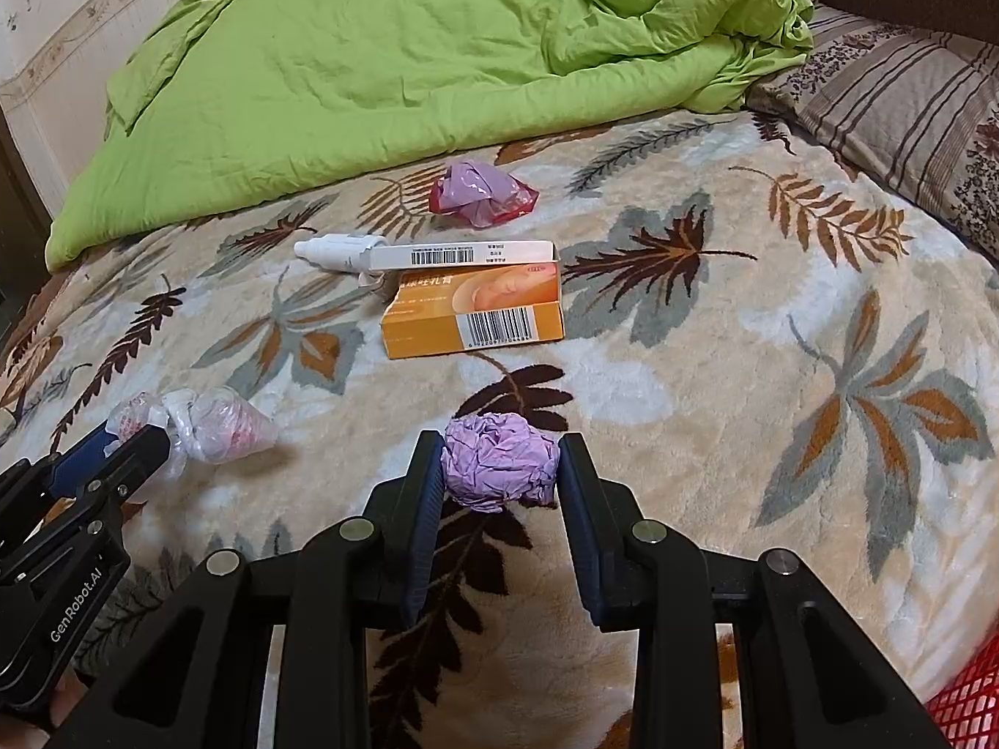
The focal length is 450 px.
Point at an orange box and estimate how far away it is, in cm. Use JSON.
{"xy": [462, 309], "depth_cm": 24.8}
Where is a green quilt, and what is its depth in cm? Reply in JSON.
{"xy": [458, 15], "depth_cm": 50.3}
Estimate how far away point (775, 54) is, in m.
0.399
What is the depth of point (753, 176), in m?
0.316
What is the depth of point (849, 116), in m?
0.329
